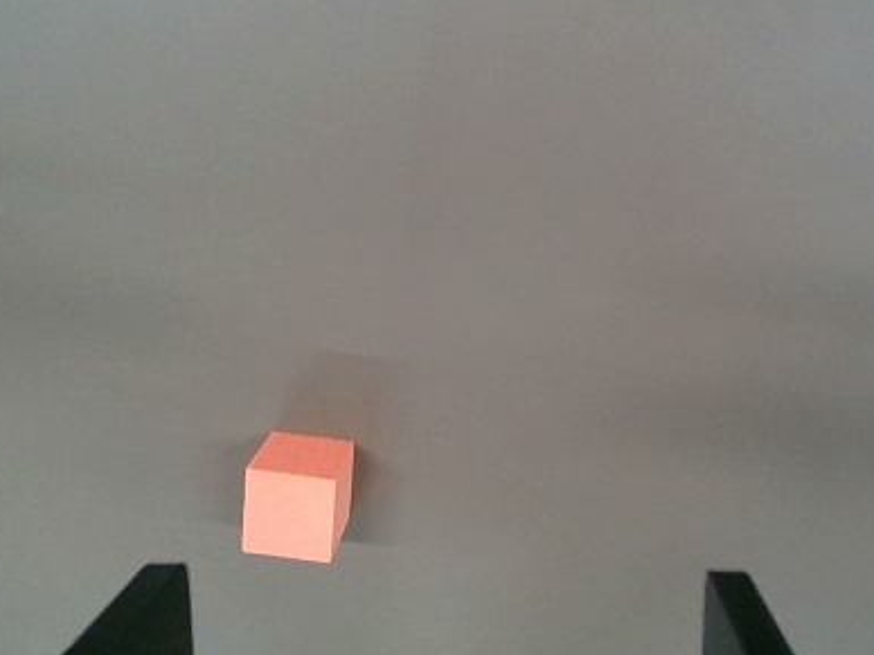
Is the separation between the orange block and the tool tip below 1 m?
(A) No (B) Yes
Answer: B
